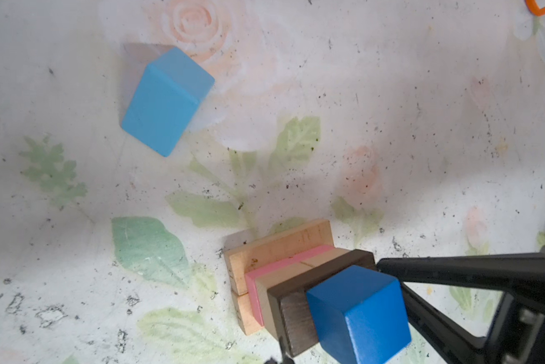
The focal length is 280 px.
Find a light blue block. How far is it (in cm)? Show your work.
Position in the image: (174, 86)
Edges: (139, 140), (190, 58)
Size in pixels = sqrt((190 - 139)^2 + (140 - 58)^2) = 97 px
Physical size: about 5.3 cm
Distance = focal length * physical size / size in pixels = 280 * 5.3 / 97 = 15.3 cm
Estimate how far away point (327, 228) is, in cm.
19.7
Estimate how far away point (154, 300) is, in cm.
16.5
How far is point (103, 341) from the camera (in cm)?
15.5
